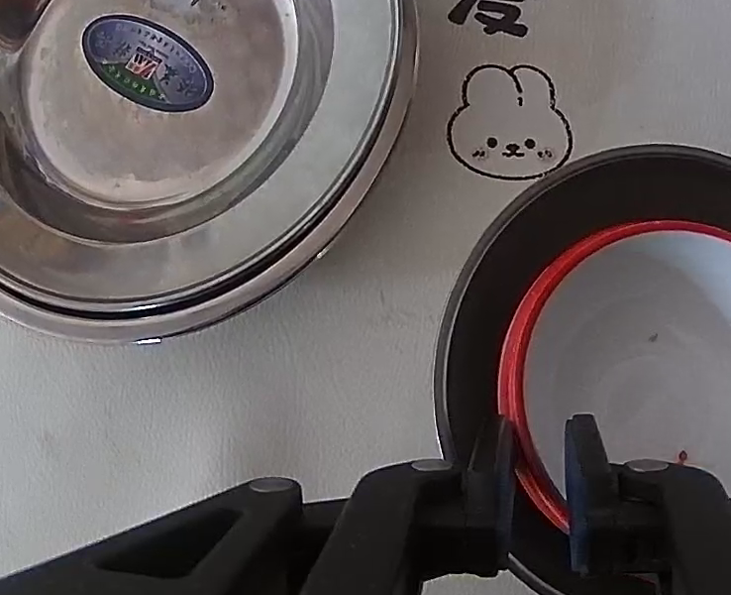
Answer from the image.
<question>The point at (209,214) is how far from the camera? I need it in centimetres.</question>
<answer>Approximately 21.1 centimetres.</answer>
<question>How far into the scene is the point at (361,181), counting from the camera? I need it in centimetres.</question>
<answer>Close to 19.8 centimetres.</answer>
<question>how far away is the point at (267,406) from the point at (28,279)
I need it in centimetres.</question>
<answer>About 8.0 centimetres.</answer>
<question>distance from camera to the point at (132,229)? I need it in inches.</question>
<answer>I'd estimate 8.3 inches.</answer>
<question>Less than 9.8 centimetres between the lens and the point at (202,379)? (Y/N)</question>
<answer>N</answer>
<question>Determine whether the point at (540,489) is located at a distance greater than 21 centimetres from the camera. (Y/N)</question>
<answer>N</answer>
